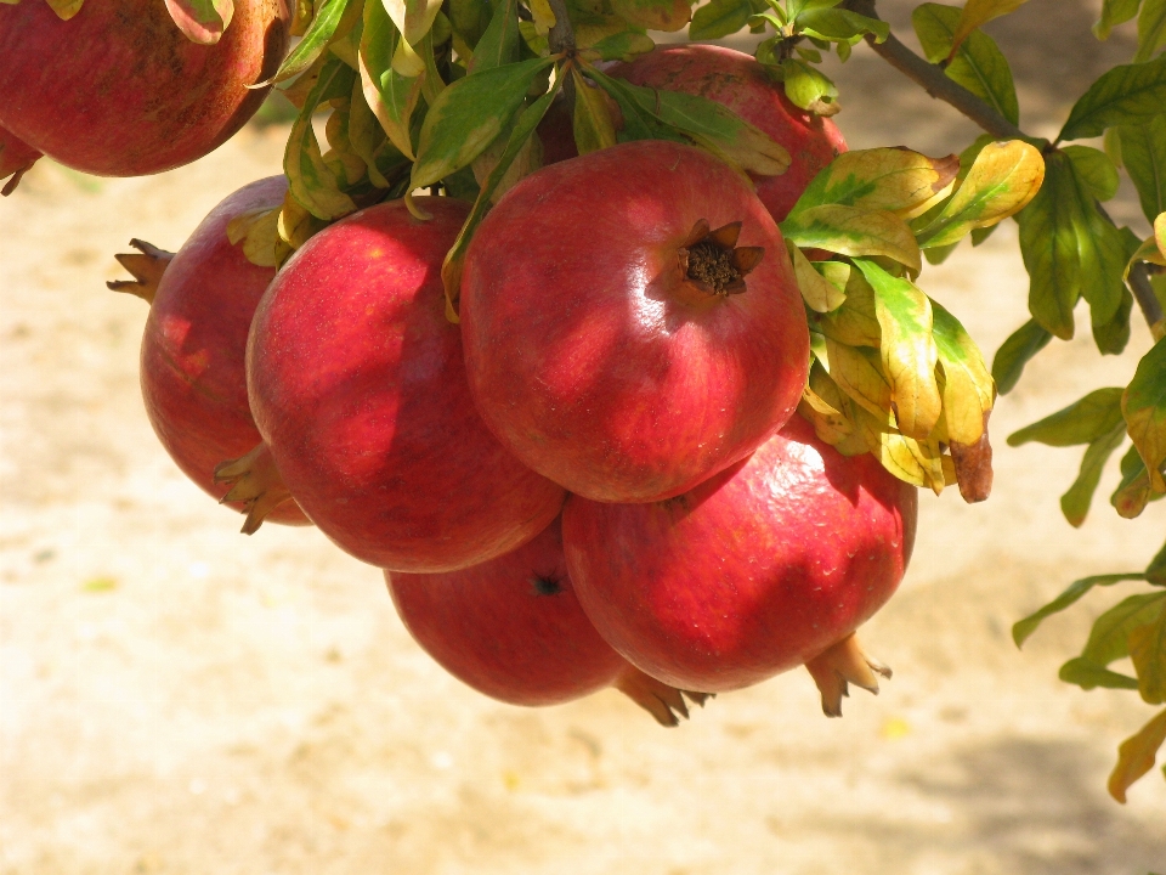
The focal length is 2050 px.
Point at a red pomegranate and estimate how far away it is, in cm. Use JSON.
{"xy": [385, 401], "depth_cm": 49.5}
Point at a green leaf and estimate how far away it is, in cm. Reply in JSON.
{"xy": [487, 193], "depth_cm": 50.9}
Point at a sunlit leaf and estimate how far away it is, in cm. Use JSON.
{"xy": [906, 350], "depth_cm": 48.2}
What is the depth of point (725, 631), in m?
0.520
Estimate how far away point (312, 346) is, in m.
0.499
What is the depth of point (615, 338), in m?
0.461
